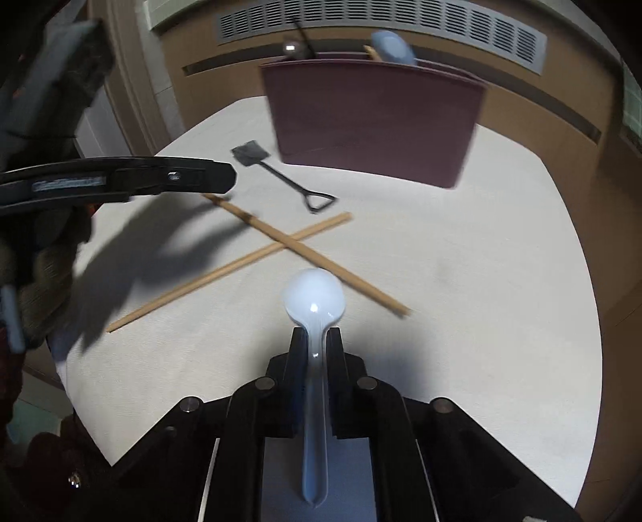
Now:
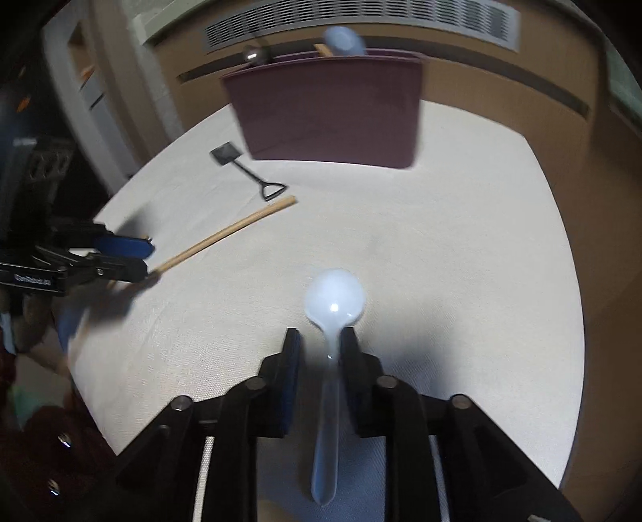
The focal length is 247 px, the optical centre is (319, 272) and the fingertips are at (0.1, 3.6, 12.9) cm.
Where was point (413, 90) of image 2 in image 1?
[470, 111]
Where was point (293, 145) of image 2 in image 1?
[335, 152]
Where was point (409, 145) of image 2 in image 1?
[456, 165]
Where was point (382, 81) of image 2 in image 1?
[438, 97]
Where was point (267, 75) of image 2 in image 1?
[315, 71]
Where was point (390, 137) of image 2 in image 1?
[438, 155]
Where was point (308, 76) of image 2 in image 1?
[362, 79]
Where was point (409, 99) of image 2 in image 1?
[464, 120]
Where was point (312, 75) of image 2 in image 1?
[367, 79]
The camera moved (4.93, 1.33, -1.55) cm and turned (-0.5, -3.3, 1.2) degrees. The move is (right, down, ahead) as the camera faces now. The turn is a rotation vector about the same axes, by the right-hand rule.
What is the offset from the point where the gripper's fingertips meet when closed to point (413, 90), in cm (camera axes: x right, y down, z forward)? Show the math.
Match in image 1: (470, 111)
Lens distortion: too large to triangulate
Depth by eye ≈ 14.4 cm
Right of the camera ≈ 7.4 cm
Down from the camera ≈ -14.3 cm
From the fingertips = (right, down, depth) - fingertips = (7.4, -14.3, 14.4) - (0.1, 3.6, 12.9) = (7.3, -17.9, 1.5) cm
Between the fingers? no
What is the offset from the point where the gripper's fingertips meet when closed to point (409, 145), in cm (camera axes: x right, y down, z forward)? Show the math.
Match in image 1: (456, 165)
Lens distortion: too large to triangulate
Depth by eye ≈ 18.5 cm
Right of the camera ≈ 7.8 cm
Down from the camera ≈ -11.1 cm
From the fingertips = (right, down, depth) - fingertips = (7.8, -11.1, 18.5) - (0.1, 3.6, 12.9) = (7.7, -14.7, 5.6) cm
Between the fingers? no
